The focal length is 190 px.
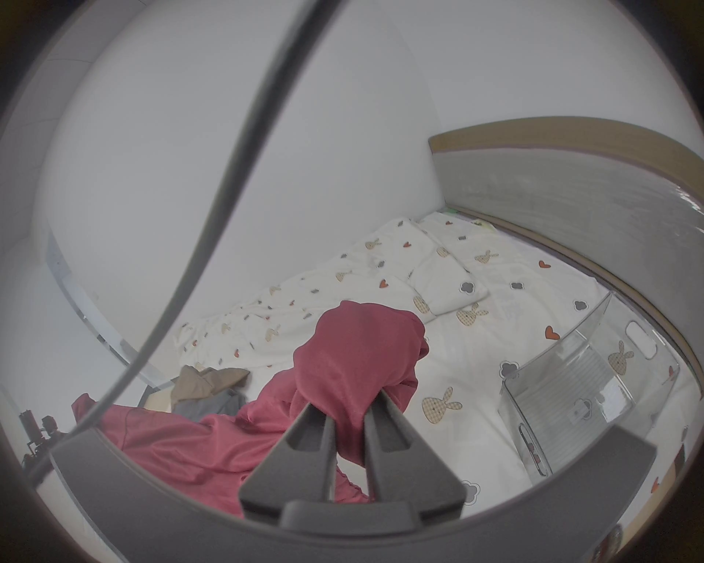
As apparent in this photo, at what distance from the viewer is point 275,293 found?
1.003 m

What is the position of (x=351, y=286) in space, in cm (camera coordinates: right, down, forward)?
(-0.2, 2.0, 75.1)

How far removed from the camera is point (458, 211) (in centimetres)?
96.6

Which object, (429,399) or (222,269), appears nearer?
(429,399)

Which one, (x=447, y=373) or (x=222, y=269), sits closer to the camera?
(x=447, y=373)

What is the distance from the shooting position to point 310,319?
63.5cm

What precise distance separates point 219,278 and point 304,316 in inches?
29.12

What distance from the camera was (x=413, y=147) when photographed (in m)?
0.878

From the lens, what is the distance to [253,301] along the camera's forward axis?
1.054 metres

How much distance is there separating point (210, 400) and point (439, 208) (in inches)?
56.48

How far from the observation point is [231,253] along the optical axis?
3.167 feet

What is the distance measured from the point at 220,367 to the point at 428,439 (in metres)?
0.935

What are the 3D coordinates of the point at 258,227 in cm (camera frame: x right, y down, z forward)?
(-49.7, -28.8, 93.2)

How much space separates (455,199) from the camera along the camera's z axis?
3.005 ft

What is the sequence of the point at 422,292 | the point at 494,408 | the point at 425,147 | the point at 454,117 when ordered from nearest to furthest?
the point at 494,408 < the point at 422,292 < the point at 454,117 < the point at 425,147

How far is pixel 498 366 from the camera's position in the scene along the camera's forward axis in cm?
33.6

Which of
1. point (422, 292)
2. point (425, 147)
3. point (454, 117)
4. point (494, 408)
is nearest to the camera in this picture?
point (494, 408)

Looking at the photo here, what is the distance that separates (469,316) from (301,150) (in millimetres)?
988

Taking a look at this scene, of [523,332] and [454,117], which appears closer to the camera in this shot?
[523,332]

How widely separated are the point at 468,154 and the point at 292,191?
2.764ft

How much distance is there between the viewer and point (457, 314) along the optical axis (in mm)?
495

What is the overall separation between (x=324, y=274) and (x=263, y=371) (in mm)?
507

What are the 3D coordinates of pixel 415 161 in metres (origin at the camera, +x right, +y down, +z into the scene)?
(0.357, -0.663, 0.914)
